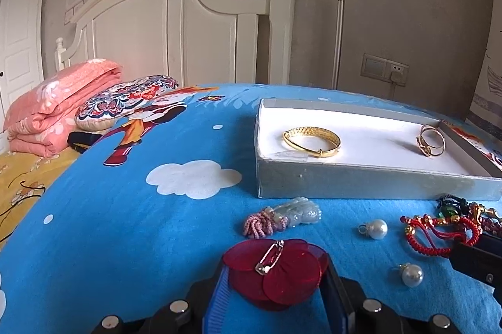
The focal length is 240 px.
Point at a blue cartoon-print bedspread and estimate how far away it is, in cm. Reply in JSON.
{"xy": [121, 218], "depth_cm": 15.6}
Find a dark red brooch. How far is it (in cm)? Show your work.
Pixel: (277, 275)
Edge pixels: (228, 273), (322, 275)
Size in the image = √((322 − 228)² + (275 − 273)²) = 94 px
Physical size ≈ 4.3 cm
Depth = focal length × physical size ÷ size in the image = 240 × 4.3 ÷ 94 = 11.0 cm
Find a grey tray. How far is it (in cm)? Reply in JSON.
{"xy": [355, 182], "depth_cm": 17.4}
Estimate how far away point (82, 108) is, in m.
0.51
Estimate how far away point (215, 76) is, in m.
0.83
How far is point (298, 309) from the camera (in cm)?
11.4
